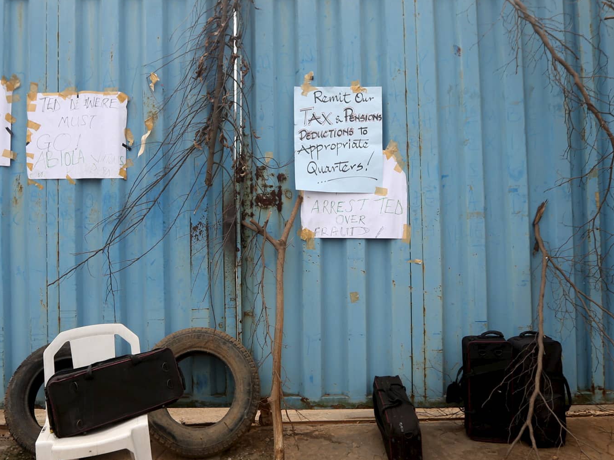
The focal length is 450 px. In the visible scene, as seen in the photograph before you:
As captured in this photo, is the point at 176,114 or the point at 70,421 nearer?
the point at 70,421

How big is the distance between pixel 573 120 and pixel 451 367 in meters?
1.94

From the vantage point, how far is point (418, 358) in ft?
10.7

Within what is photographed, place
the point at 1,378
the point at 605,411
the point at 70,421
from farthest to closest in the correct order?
the point at 605,411
the point at 1,378
the point at 70,421

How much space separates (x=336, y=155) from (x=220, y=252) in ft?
3.47

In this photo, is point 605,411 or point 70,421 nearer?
point 70,421

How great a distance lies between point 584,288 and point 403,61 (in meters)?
2.03

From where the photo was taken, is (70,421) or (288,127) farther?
(288,127)

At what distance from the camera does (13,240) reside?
9.96ft

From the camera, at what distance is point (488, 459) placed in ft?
9.29

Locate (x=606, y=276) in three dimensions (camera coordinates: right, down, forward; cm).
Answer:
(206, 32, 343)

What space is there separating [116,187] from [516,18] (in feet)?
10.1

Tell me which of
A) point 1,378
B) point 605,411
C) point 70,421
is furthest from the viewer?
point 605,411

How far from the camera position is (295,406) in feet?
10.5

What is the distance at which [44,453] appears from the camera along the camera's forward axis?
1856mm

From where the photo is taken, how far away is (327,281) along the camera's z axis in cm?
322

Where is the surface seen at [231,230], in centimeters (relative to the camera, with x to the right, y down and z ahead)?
(-54, 0, 311)

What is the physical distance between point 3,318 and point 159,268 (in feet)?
3.84

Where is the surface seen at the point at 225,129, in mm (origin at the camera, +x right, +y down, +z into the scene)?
(-588, -713, 3134)

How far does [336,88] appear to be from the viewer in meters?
3.22

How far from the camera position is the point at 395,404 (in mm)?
2874

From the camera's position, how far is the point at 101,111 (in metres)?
3.08

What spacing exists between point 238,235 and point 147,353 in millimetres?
1175
